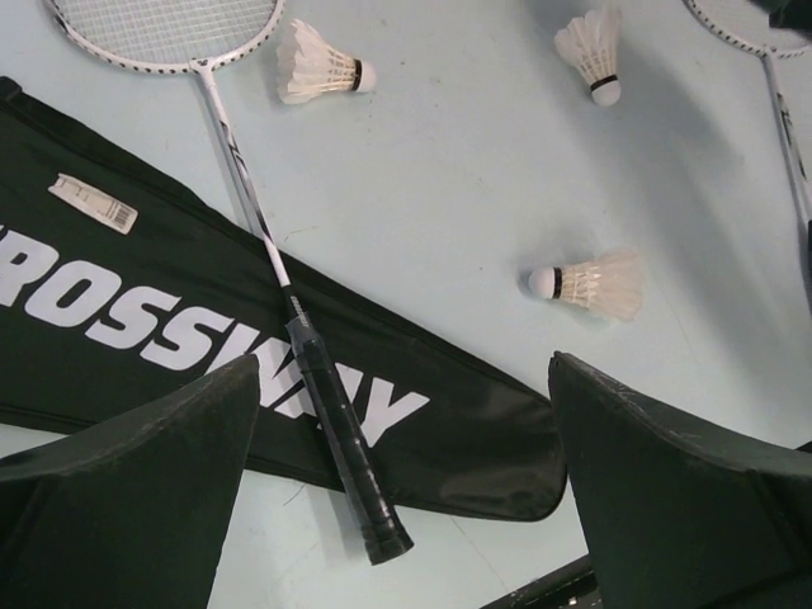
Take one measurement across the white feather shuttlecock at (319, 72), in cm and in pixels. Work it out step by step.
Real size ≈ 5.3 cm
Opposite edges: (300, 103), (335, 50)
Apparent size = √((335 − 300)² + (103 − 50)²) = 64 px
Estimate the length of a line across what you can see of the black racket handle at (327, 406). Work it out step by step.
Real size ≈ 17.2 cm
Opposite edges: (290, 322), (394, 557)
Apparent size = √((394 − 290)² + (557 − 322)²) = 257 px
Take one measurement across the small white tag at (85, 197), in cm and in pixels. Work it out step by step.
Real size ≈ 6.1 cm
Opposite edges: (56, 182), (133, 224)
Apparent size = √((133 − 56)² + (224 − 182)²) = 88 px
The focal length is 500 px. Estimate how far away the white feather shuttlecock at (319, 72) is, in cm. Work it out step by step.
Depth = focal length × real size ÷ apparent size = 500 × 5.3 ÷ 64 = 41.4 cm
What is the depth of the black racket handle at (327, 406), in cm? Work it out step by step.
Depth = focal length × real size ÷ apparent size = 500 × 17.2 ÷ 257 = 33.5 cm
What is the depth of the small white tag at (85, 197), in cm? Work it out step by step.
Depth = focal length × real size ÷ apparent size = 500 × 6.1 ÷ 88 = 34.7 cm
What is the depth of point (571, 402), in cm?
13.0
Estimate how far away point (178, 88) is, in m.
0.420
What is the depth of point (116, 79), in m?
0.412
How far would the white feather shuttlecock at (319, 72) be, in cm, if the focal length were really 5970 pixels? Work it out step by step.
Depth = focal length × real size ÷ apparent size = 5970 × 5.3 ÷ 64 = 494.4 cm
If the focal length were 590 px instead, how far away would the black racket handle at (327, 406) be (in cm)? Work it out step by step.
Depth = focal length × real size ÷ apparent size = 590 × 17.2 ÷ 257 = 39.5 cm
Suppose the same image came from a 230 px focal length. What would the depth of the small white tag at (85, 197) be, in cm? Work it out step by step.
Depth = focal length × real size ÷ apparent size = 230 × 6.1 ÷ 88 = 15.9 cm
